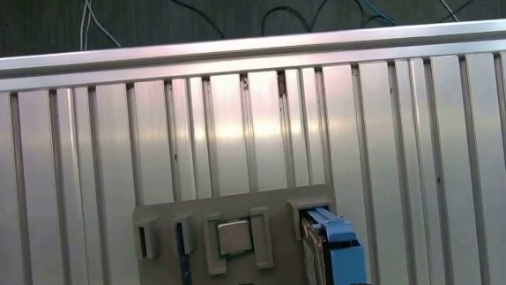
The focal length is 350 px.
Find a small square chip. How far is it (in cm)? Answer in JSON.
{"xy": [234, 236], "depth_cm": 34.8}
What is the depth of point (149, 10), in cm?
120.7
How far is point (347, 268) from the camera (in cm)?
20.9
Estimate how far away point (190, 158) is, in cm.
36.8
